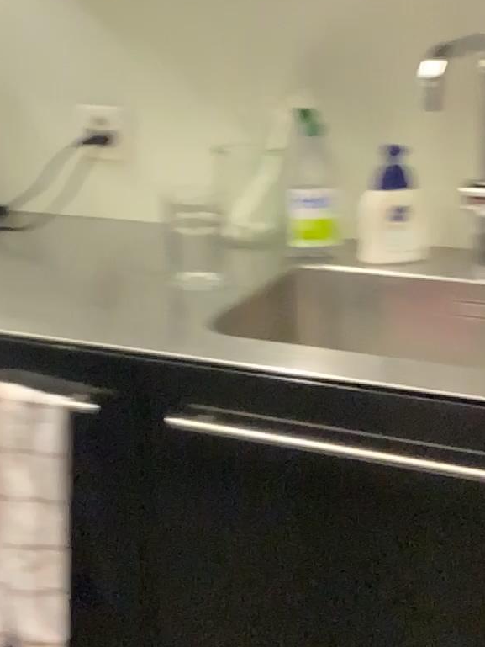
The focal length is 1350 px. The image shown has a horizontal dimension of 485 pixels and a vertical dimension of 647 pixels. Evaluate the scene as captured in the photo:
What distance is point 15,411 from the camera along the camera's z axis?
158cm

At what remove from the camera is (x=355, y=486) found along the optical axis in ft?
4.89

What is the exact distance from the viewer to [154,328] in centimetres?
165

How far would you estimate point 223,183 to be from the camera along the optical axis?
83.9 inches

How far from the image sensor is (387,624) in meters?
1.52

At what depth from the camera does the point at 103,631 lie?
1664mm

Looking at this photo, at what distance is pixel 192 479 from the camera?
5.17ft

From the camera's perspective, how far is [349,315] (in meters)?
1.86

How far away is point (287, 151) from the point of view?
2.07 m
